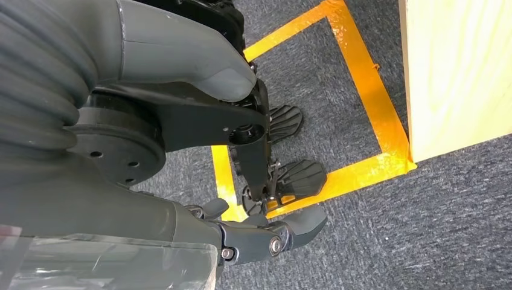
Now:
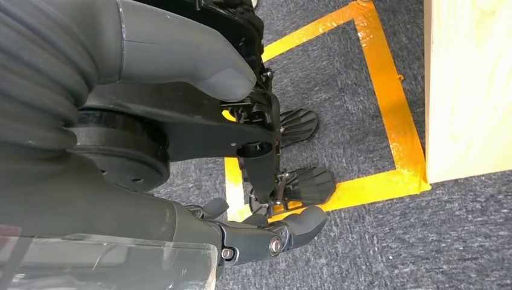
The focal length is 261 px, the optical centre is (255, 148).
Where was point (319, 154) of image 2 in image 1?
[306, 148]
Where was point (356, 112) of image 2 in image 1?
[338, 103]
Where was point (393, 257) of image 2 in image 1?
[389, 237]
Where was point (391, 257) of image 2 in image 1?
[387, 238]
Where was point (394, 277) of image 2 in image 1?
[392, 257]
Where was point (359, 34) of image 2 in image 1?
[333, 29]
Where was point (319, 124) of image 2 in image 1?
[303, 119]
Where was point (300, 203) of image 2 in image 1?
[294, 197]
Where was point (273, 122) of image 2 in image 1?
[262, 104]
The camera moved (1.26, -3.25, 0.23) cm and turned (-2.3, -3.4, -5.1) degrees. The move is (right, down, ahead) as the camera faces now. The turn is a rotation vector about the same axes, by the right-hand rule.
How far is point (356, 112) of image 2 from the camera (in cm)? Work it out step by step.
Match in image 1: (338, 103)
Lens distortion: small
Corrected for the turn = (338, 103) rotated by (2.3, 3.4, 5.1) degrees = (360, 100)
Shift in y = 100 - 112 = -12 px
Pixels from centre = 100 - 148 = -48 px
Depth = (focal length · move down - pixels from centre · move ahead) / shift = (261 · (-3.25) - (-48) · 0.23) / (-12) = (-848.25 - (-11.04)) / (-12) = -837.21 / (-12) = 69.8 cm
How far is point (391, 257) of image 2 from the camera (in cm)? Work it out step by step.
Match in image 1: (387, 238)
Lens distortion: small
Corrected for the turn = (387, 238) rotated by (2.3, 3.4, 5.1) degrees = (397, 241)
Shift in y = 241 - 257 = -16 px
Pixels from centre = 241 - 148 = 93 px
Depth = (focal length · move down - pixels from centre · move ahead) / shift = (261 · (-3.25) - 93 · 0.23) / (-16) = (-848.25 - 21.39) / (-16) = -869.64 / (-16) = 54.4 cm
